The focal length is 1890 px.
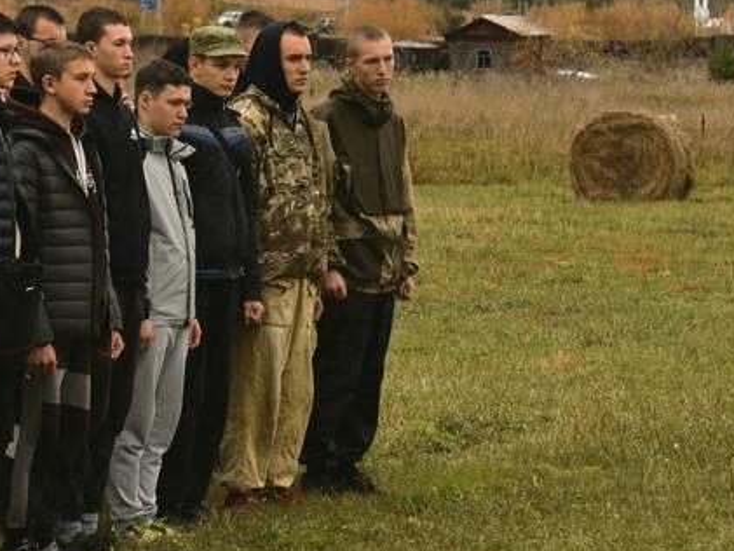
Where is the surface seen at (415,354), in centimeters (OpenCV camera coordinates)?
(37, 60, 1456)

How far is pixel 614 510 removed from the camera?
30.5 ft

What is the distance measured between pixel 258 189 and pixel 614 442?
2816mm

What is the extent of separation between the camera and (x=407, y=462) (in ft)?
34.7

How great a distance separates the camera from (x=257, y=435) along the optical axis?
9.51 m

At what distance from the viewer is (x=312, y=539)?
8762 mm

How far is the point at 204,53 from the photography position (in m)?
9.18

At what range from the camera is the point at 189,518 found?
911 centimetres

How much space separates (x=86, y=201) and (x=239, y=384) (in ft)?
5.62

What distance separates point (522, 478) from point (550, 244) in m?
11.8

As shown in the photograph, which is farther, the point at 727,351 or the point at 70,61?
the point at 727,351

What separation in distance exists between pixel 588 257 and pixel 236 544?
12.7m

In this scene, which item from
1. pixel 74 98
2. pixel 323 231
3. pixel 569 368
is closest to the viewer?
pixel 74 98

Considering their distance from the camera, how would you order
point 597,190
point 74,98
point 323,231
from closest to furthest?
1. point 74,98
2. point 323,231
3. point 597,190

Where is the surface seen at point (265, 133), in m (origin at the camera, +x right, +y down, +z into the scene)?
(-0.50, -0.71, 9.39)

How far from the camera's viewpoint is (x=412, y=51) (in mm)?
69339

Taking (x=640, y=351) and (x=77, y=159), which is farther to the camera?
(x=640, y=351)

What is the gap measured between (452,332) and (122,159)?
7.65 m

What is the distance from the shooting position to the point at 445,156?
3041 cm

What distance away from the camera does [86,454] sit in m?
8.28

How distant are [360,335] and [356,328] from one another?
5 cm

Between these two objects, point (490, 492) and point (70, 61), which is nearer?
point (70, 61)

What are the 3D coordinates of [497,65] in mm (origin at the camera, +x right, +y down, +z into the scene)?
(4598, -7381, 66179)
